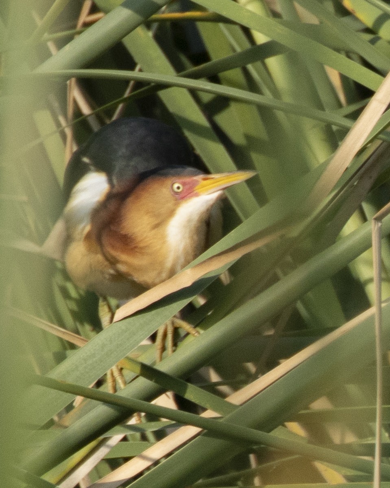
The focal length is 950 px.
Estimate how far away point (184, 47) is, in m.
0.843
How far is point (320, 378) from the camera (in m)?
0.486
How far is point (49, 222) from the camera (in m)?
0.773
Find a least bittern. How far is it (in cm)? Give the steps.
Location: (137, 208)
Endpoints: (93, 289), (177, 133)
Apparent size = sqrt((177 - 93)**2 + (289 - 133)**2) = 177 px
Real size ~ 14.0 cm
Distance = focal length * real size / apparent size = 950 * 14.0 / 177 = 75.1 cm
